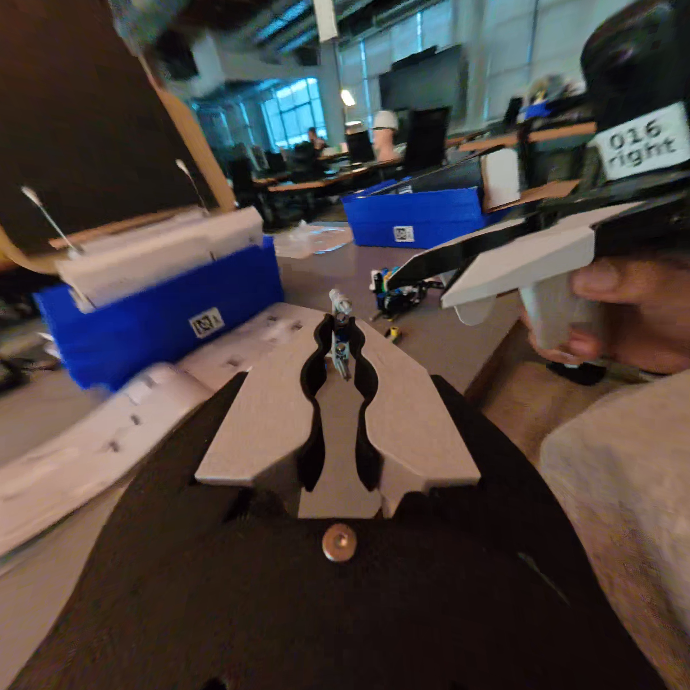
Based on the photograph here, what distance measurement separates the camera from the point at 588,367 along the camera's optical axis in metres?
0.20

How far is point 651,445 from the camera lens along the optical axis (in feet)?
0.35

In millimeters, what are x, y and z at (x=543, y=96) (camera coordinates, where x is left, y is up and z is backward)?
(-1322, 1654, -1927)

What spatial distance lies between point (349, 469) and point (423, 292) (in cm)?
23.7

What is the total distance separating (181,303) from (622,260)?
404 millimetres

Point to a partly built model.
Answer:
(398, 293)

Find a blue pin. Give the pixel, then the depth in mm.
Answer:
(341,337), 139 mm

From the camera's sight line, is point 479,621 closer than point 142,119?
Yes

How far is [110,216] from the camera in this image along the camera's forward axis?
446mm

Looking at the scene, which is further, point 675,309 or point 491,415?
point 491,415

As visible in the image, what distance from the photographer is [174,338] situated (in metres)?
0.37

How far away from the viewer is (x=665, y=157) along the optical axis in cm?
15.8

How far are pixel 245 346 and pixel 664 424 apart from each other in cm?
36.6

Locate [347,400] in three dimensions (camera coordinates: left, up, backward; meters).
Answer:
(-0.002, -0.052, -0.269)

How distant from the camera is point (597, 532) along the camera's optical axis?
11.9cm

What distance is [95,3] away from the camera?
47.2 centimetres

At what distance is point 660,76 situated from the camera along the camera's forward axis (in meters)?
0.14

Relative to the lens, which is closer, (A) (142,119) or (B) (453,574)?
(B) (453,574)

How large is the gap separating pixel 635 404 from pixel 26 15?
0.83 m
